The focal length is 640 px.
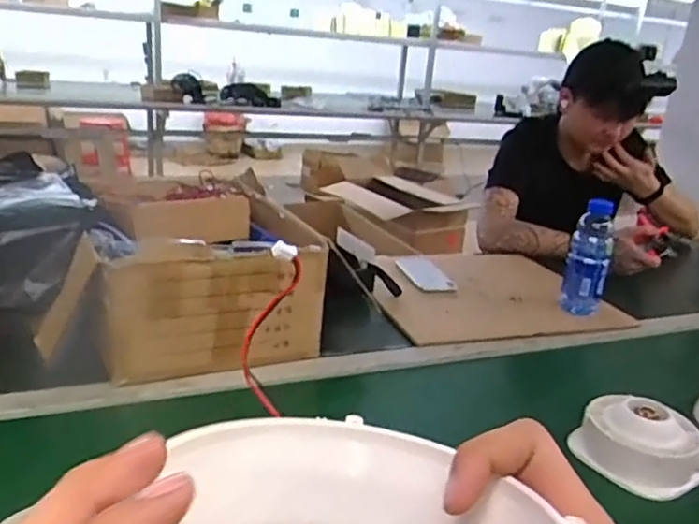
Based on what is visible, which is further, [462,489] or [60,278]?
[60,278]

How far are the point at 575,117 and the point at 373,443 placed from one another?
1.404 m

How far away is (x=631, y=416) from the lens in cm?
75.4

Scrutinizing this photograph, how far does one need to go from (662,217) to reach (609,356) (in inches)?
15.17

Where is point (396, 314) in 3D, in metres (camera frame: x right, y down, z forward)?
(0.087, 0.098, 1.180)

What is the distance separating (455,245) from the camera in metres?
2.872

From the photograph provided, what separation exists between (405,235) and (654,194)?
4.187 ft

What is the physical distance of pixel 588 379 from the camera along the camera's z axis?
153.0cm

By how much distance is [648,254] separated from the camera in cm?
128.2

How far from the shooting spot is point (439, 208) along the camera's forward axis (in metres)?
2.831

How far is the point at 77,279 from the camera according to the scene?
30.48 inches

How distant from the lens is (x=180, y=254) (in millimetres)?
781

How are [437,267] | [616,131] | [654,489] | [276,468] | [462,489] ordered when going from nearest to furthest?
[462,489], [276,468], [654,489], [437,267], [616,131]

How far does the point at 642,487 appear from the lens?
72.0 centimetres

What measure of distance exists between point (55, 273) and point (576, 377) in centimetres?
120.1

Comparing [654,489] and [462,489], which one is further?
[654,489]

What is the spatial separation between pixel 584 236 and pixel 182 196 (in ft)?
2.277

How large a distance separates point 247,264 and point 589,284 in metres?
0.629

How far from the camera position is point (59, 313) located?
0.779 metres

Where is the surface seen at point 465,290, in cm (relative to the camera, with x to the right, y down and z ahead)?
(24.5, 6.0, 134.5)

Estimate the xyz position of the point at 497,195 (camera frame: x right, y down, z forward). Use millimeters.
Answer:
(354, -160, 1528)

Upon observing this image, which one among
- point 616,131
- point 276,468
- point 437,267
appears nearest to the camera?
point 276,468
